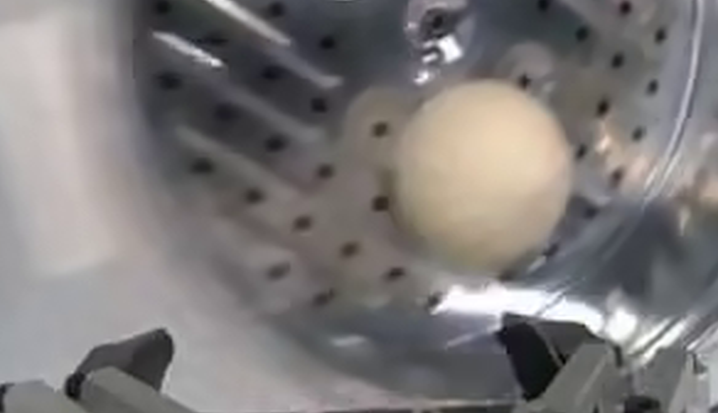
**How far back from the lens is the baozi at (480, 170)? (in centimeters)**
roughly 32.3 cm

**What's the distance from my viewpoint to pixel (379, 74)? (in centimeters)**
roughly 34.4 cm

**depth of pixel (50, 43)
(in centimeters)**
roughly 24.4 cm

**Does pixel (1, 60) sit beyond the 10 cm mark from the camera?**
yes

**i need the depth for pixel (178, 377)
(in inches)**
roughly 19.3 in

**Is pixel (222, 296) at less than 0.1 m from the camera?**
no

